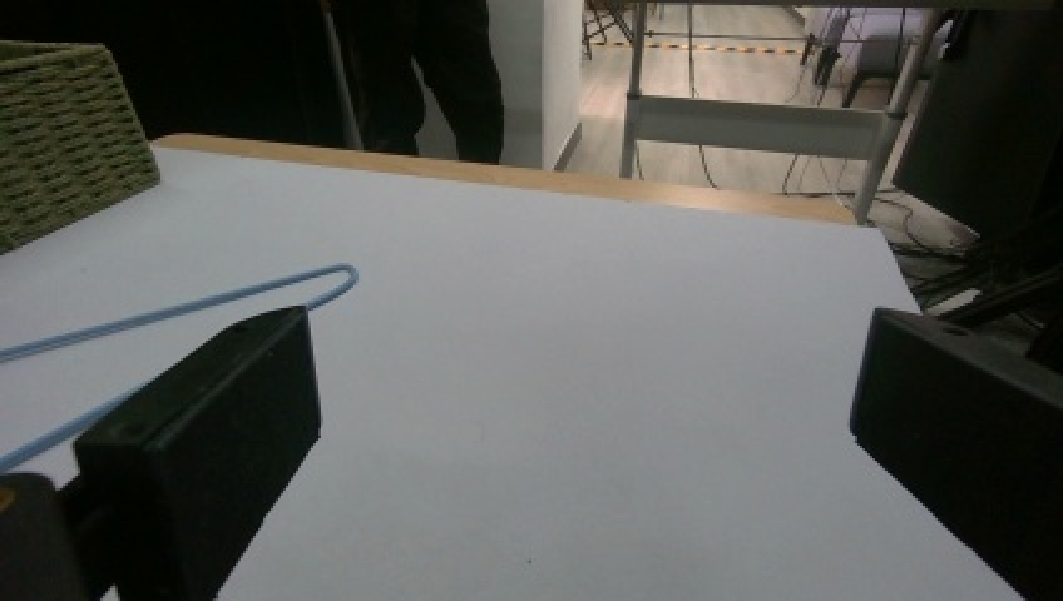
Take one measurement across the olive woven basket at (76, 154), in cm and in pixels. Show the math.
Actual span: about 13.4 cm
Edges: (80, 46), (80, 216)
Span in the image = 216 - 46 = 170 px
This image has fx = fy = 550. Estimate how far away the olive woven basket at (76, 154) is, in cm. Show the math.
Distance from the camera = focal length * actual span / span in the image = 550 * 13.4 / 170 = 43.4 cm
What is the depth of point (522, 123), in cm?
175.9
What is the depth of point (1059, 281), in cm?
106.5
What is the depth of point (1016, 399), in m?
0.068
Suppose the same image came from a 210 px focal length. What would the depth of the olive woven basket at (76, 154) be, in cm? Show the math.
Distance from the camera = focal length * actual span / span in the image = 210 * 13.4 / 170 = 16.6 cm
